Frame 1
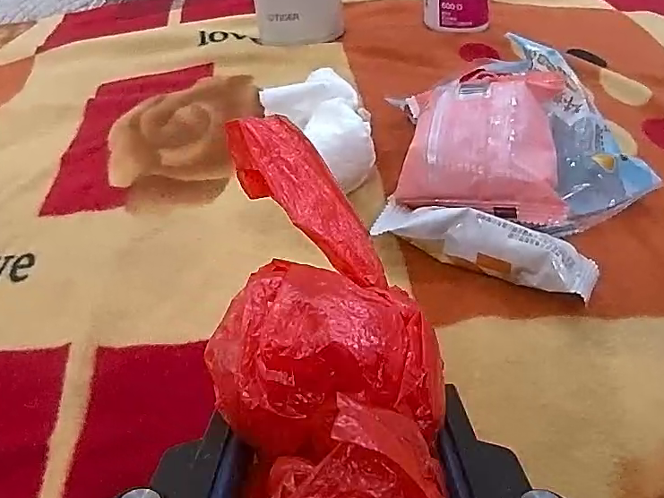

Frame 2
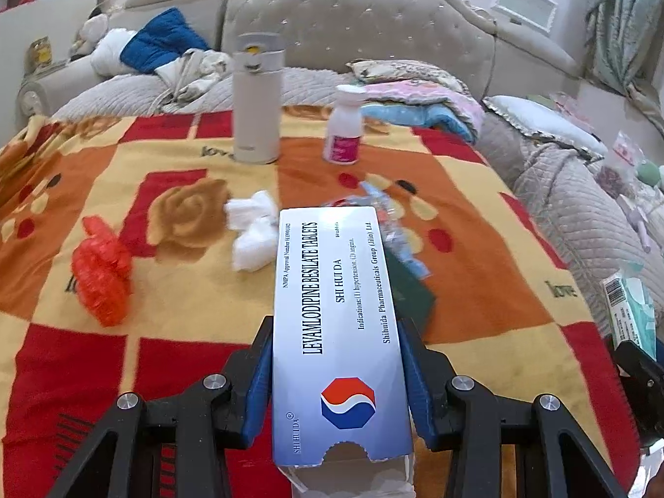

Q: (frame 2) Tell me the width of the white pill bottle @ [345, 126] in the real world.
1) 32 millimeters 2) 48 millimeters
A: 2
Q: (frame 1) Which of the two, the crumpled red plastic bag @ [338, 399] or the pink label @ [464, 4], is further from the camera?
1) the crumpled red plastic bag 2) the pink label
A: 2
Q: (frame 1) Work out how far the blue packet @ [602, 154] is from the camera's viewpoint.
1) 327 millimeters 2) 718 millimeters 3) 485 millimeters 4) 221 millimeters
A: 4
